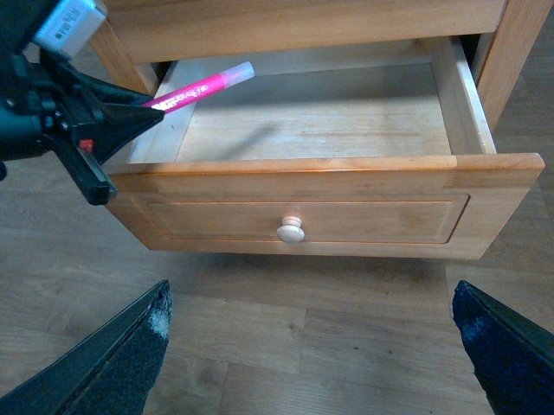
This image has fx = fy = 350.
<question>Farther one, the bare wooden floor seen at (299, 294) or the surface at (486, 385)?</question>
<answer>The bare wooden floor seen at (299, 294) is further away.</answer>
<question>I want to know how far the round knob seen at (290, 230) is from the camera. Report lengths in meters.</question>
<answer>About 0.298 m.</answer>
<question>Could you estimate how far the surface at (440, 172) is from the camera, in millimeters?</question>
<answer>240 mm, roughly.</answer>
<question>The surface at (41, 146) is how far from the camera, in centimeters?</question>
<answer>The depth is 22.3 cm.</answer>
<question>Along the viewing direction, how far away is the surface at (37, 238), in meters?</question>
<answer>Its depth is about 0.818 m.</answer>
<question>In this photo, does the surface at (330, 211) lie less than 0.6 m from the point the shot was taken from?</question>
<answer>Yes.</answer>
